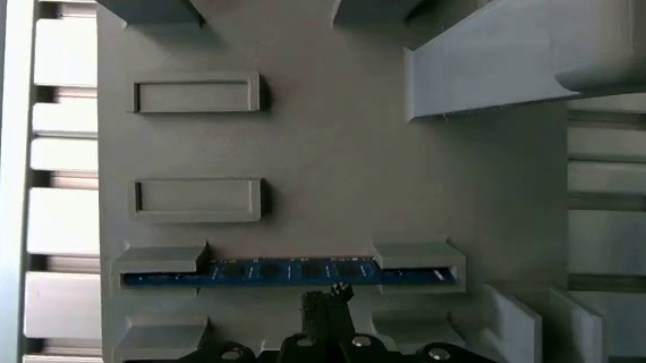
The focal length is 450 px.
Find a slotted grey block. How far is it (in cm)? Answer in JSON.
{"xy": [160, 201], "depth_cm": 19.5}
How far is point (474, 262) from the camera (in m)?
0.208
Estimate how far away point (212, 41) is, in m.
0.204
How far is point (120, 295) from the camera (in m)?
0.204
